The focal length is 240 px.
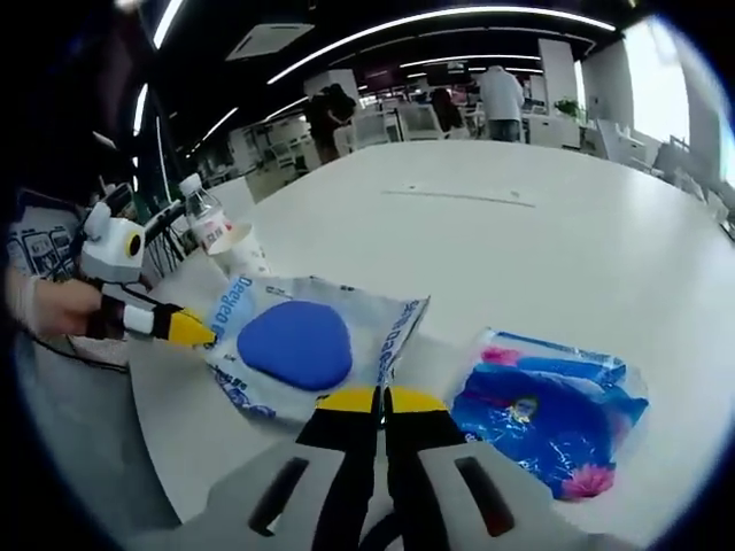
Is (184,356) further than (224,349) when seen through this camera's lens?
Yes

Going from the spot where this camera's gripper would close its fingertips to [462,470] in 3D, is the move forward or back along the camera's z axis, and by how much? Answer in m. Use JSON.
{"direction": "back", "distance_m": 0.076}

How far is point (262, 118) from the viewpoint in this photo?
13.164ft

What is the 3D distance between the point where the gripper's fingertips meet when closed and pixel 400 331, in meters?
0.04

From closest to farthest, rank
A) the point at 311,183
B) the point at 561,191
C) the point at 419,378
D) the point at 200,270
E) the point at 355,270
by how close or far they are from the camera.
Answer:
the point at 419,378, the point at 355,270, the point at 561,191, the point at 200,270, the point at 311,183

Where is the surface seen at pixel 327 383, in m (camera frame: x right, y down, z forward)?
(-0.032, 0.068, 0.145)

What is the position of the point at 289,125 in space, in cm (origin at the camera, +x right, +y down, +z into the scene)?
(-191.3, -333.5, 425.4)

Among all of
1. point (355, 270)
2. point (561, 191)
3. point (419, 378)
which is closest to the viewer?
point (419, 378)

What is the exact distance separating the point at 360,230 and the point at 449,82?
3230 millimetres

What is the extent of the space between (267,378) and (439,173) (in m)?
0.50

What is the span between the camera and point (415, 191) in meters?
0.43

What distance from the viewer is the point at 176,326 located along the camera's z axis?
0.16 meters

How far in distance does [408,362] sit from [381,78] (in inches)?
142.60

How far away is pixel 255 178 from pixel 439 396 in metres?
5.15

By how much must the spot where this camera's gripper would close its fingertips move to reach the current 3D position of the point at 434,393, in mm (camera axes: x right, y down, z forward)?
(27, 22, 23)

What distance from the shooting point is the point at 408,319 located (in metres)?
0.16

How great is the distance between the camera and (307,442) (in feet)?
0.20

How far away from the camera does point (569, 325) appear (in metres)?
0.15

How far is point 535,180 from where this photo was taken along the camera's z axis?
38.9cm

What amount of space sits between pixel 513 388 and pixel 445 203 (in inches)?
12.32

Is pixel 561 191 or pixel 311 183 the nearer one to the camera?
pixel 561 191

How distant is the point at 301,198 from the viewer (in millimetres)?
570

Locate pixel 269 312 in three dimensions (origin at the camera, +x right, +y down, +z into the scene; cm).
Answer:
(-10.0, 3.1, 20.7)

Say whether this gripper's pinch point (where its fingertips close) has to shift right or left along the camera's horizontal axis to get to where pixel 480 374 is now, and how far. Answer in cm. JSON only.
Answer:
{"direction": "right", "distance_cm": 4.3}

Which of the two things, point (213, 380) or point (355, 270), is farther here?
point (355, 270)

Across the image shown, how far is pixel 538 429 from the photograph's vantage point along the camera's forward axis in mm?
101

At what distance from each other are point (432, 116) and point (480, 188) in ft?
7.13
